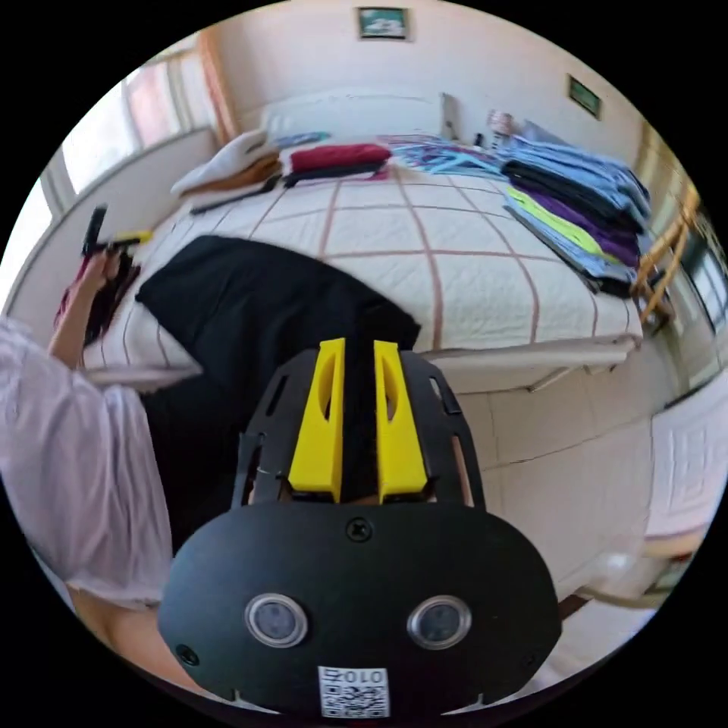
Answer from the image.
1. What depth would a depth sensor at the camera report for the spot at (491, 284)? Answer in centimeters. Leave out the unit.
30.0
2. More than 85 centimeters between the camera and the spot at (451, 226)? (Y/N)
N
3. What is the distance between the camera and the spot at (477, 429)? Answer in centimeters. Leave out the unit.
76.6
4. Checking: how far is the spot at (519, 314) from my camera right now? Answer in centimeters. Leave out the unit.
29.7
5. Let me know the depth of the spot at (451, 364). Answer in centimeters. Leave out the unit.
36.3
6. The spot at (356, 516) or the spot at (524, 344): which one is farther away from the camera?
spot at (524, 344)
